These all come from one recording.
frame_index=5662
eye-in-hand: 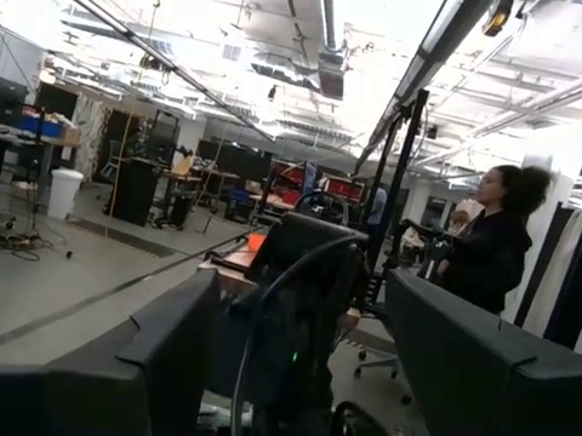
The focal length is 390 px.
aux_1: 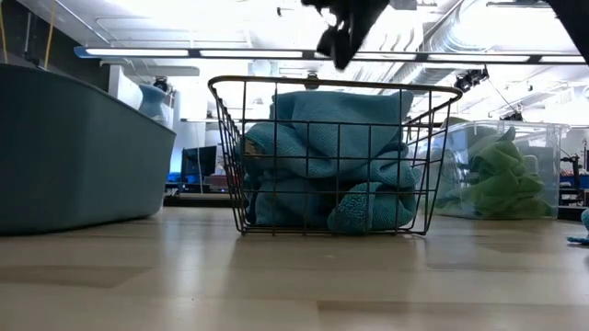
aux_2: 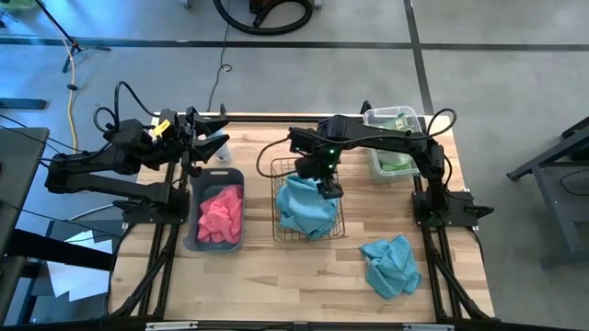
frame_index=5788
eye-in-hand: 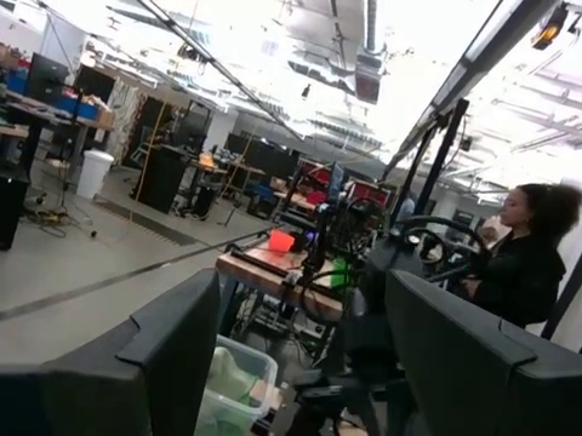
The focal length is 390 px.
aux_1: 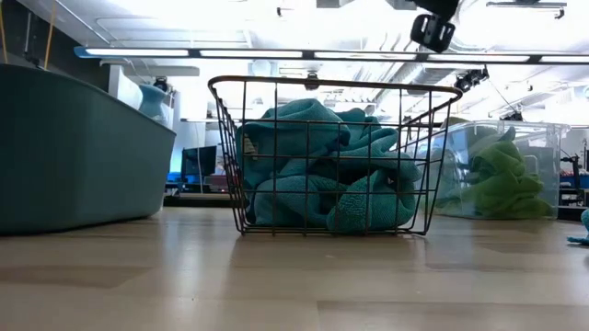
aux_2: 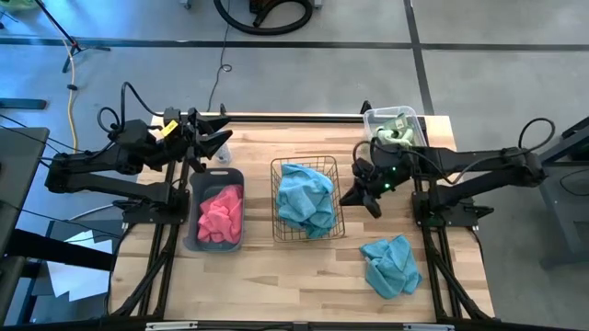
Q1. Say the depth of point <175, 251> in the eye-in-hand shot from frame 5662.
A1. 5.12 m

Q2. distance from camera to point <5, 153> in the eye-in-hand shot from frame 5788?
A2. 3.42 m

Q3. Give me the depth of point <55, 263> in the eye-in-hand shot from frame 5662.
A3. 3.65 m

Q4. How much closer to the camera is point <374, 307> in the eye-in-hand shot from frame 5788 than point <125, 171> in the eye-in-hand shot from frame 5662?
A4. 5.27 m

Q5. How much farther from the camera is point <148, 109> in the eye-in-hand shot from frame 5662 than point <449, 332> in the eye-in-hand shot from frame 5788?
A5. 5.84 m

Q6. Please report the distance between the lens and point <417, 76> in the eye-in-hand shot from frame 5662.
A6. 2.85 m

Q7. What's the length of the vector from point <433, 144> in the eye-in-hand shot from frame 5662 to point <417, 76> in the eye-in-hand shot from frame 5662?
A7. 3.10 m

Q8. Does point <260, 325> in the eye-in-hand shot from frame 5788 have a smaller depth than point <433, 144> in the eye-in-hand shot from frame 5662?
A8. yes

